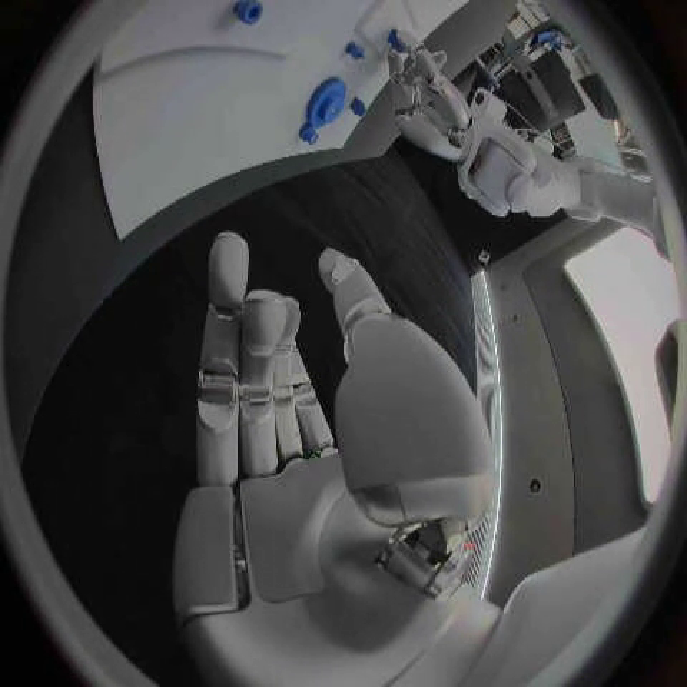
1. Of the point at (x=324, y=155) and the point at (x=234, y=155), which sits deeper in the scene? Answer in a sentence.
Given the point at (x=324, y=155) and the point at (x=234, y=155), the farther one from the lens is the point at (x=324, y=155).
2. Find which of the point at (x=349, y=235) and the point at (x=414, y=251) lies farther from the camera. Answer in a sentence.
In terms of distance to the camera, between the point at (x=349, y=235) and the point at (x=414, y=251) the larger belongs to the point at (x=414, y=251).
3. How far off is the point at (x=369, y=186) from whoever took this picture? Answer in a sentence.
The point at (x=369, y=186) is at a depth of 1223 millimeters.
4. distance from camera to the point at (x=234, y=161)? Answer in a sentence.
The depth of the point at (x=234, y=161) is 150 millimeters.
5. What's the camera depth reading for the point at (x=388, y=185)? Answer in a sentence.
The distance between the lens and the point at (x=388, y=185) is 1436 millimeters.
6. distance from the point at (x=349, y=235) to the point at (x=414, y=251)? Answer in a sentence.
The real-world distance between the point at (x=349, y=235) and the point at (x=414, y=251) is approximately 716 millimeters.
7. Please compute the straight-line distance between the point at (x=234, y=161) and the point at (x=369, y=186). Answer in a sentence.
From the point at (x=234, y=161) to the point at (x=369, y=186) it is 1357 millimeters.
